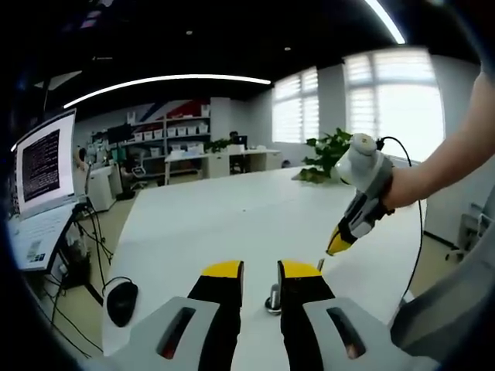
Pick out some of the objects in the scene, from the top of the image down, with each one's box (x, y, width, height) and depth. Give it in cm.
white storage bin: [198, 123, 10, 11]; 526.7 cm
white storage bin: [187, 126, 10, 9]; 509.9 cm
white storage bin: [177, 127, 10, 9]; 496.1 cm
green potted plant: [296, 128, 56, 55]; 96.5 cm
white storage bin: [167, 128, 9, 10]; 477.9 cm
white storage bin: [153, 129, 10, 10]; 457.1 cm
black computer monitor: [233, 135, 15, 14]; 395.6 cm
white storage bin: [150, 148, 11, 10]; 464.5 cm
white desk: [165, 149, 117, 36]; 311.4 cm
white desk: [102, 168, 319, 203]; 45.8 cm

